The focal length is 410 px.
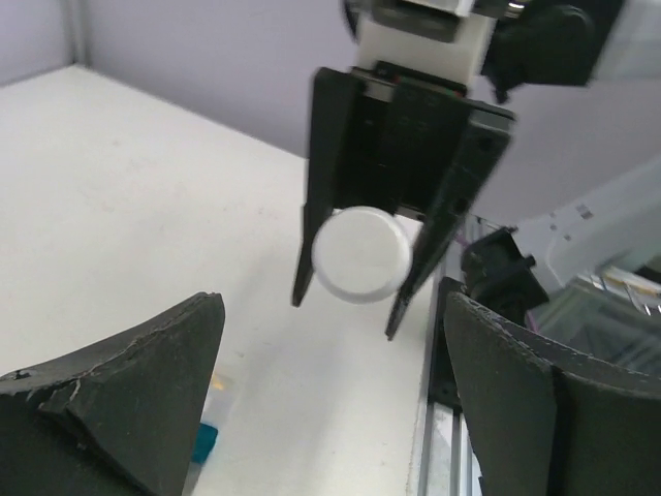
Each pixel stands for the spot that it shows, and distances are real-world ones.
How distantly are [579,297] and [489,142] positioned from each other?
2.060ft

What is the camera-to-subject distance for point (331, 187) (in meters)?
0.216

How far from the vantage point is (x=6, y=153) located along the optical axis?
19.81 inches

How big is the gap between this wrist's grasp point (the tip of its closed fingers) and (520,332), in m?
0.067

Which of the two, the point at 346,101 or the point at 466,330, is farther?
the point at 346,101

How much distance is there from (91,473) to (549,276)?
1.312 ft

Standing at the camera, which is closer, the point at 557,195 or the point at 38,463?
the point at 38,463

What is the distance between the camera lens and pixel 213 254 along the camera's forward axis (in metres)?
0.482

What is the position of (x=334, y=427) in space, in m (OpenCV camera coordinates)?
(0.003, 0.162, 0.373)

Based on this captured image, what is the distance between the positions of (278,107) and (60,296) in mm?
472

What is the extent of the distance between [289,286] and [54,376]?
0.413 meters

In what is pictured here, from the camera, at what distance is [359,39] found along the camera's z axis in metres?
0.199

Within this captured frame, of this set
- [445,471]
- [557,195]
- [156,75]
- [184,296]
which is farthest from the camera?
[156,75]

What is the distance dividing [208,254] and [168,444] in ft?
1.292

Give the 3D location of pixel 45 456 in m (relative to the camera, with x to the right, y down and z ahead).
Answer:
(-0.044, 0.031, 0.062)

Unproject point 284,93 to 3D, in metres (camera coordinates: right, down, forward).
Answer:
(-0.080, -0.272, 0.694)

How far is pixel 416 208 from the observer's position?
0.815 ft

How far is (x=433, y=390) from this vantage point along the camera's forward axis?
1.414 ft

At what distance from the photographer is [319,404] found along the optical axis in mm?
385

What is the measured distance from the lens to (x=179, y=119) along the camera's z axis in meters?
0.676

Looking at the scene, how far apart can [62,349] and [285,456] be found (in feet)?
0.708

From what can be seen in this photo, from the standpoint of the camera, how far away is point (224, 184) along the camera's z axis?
585mm

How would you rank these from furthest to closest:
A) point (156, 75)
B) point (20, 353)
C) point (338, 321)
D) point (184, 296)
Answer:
point (156, 75)
point (338, 321)
point (184, 296)
point (20, 353)

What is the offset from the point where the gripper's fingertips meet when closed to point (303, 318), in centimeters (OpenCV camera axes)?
(-3.1, 5.6, 30.4)

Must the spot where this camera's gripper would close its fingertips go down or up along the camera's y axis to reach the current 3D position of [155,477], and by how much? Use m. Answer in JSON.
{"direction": "down", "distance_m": 0.036}

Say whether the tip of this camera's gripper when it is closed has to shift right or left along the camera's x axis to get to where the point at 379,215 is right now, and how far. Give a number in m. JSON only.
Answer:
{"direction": "right", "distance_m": 0.022}

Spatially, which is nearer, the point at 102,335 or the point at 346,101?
the point at 346,101
